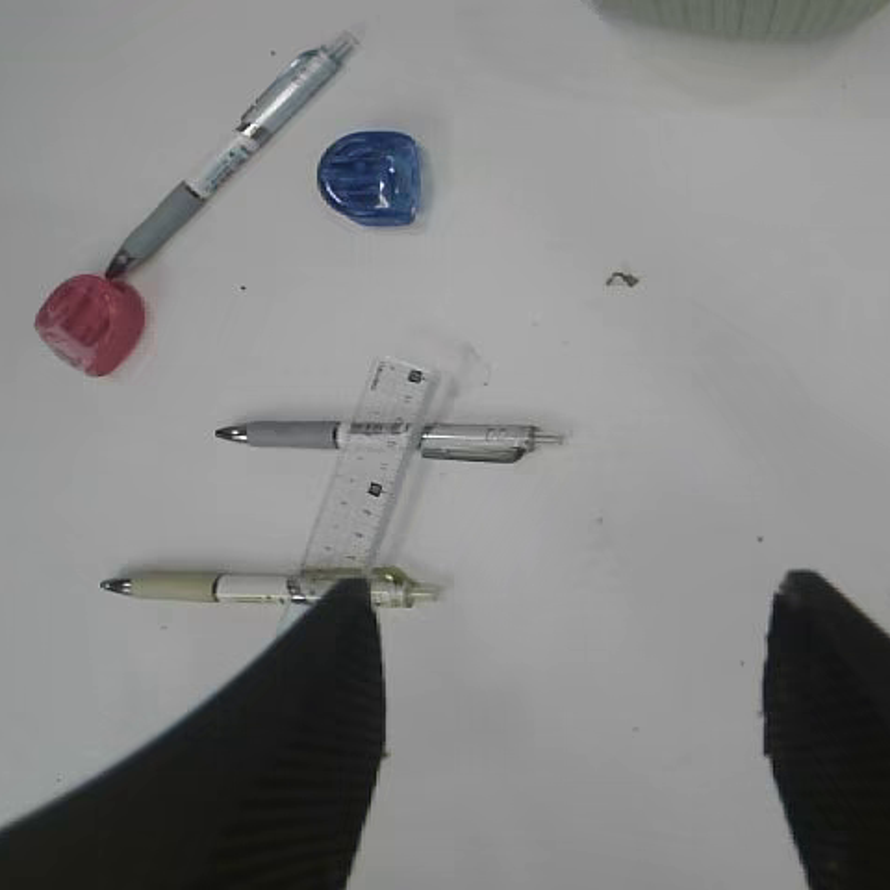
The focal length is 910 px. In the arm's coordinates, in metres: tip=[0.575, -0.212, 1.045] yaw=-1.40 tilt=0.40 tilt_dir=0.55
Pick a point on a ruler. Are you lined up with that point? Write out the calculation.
Ruler: pixel (381, 440)
Going straight down, the gripper lands at: (653, 437)
Gap right in the picture: about -0.114 m
Gap up in the picture: about -0.001 m
Picture right, in the arm's axes = (cos(yaw), sin(yaw)) = (cos(-1.40), sin(-1.40)) = (0.170, -0.985)
Picture up, in the arm's axes = (-sin(yaw), cos(yaw)) = (0.985, 0.170)
Move = gap right * picture right + gap up * picture up = -0.114 * (0.170, -0.985) + (-0.001) * (0.985, 0.170) = (-0.020, 0.112) m
Goal = tip + move = (0.575, -0.212) + (-0.020, 0.112) = (0.555, -0.100) m
Distance to move = sqrt((-0.020)^2 + 0.112^2) = 0.114 m
Lined up (within 0.02 m)? 0.114 >= 0.02, so no
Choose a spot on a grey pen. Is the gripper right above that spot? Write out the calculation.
Grey pen: pixel (316, 65)
Going straight down, the gripper lands at: (653, 437)
Gap right in the picture: about -0.144 m
Gap up in the picture: about 0.159 m
Picture right, in the arm's axes = (cos(yaw), sin(yaw)) = (cos(-1.40), sin(-1.40)) = (0.170, -0.985)
Picture up, in the arm's axes = (-sin(yaw), cos(yaw)) = (0.985, 0.170)
Move = gap right * picture right + gap up * picture up = -0.144 * (0.170, -0.985) + 0.159 * (0.985, 0.170) = (0.132, 0.169) m
Goal = tip + move = (0.575, -0.212) + (0.132, 0.169) = (0.707, -0.043) m
Distance to move = sqrt(0.132^2 + 0.169^2) = 0.214 m
Lined up (within 0.02 m)? 0.214 >= 0.02, so no
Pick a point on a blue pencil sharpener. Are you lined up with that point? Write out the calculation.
Blue pencil sharpener: pixel (369, 175)
Going straight down, the gripper lands at: (653, 437)
Gap right in the picture: about -0.117 m
Gap up in the picture: about 0.109 m
Picture right, in the arm's axes = (cos(yaw), sin(yaw)) = (cos(-1.40), sin(-1.40)) = (0.170, -0.985)
Picture up, in the arm's axes = (-sin(yaw), cos(yaw)) = (0.985, 0.170)
Move = gap right * picture right + gap up * picture up = -0.117 * (0.170, -0.985) + 0.109 * (0.985, 0.170) = (0.087, 0.134) m
Goal = tip + move = (0.575, -0.212) + (0.087, 0.134) = (0.662, -0.078) m
Distance to move = sqrt(0.087^2 + 0.134^2) = 0.160 m
Lined up (within 0.02 m)? 0.160 >= 0.02, so no
